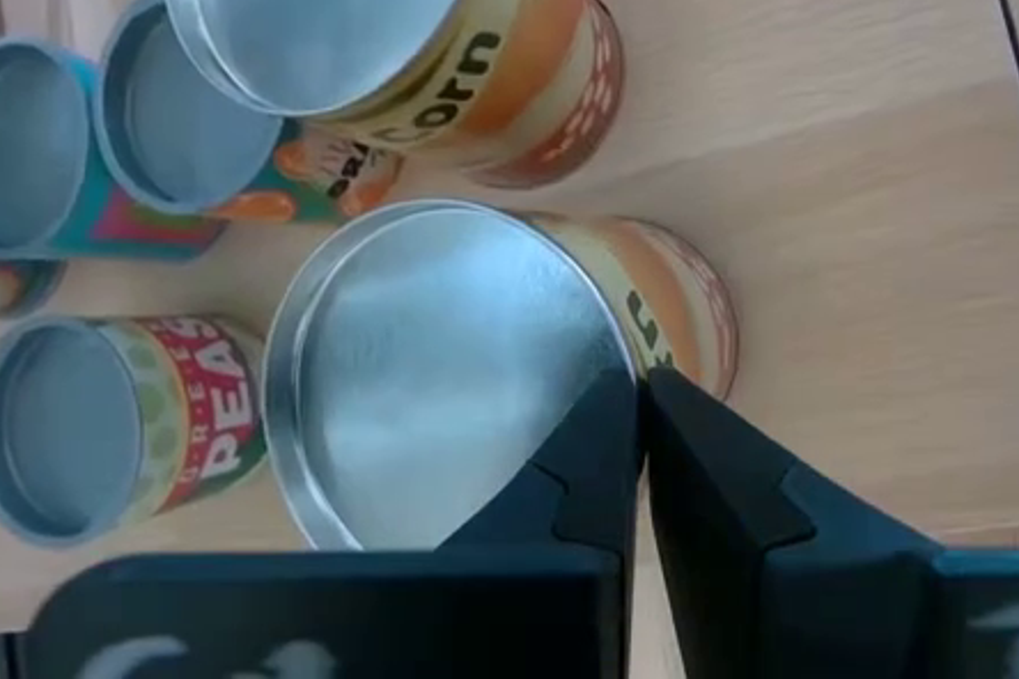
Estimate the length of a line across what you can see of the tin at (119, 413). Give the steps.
True span ~ 5.6 cm
Edges: (119, 320), (119, 526)
Apparent span = 526 - 320 = 206 px
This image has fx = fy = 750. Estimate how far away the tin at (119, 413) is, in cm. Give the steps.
Distance = focal length * true span / apparent span = 750 * 5.6 / 206 = 20.4 cm
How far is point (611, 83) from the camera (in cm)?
20.5
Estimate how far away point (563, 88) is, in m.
0.18
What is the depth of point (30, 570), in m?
0.28
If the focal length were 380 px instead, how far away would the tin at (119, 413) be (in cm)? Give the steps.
Distance = focal length * true span / apparent span = 380 * 5.6 / 206 = 10.3 cm
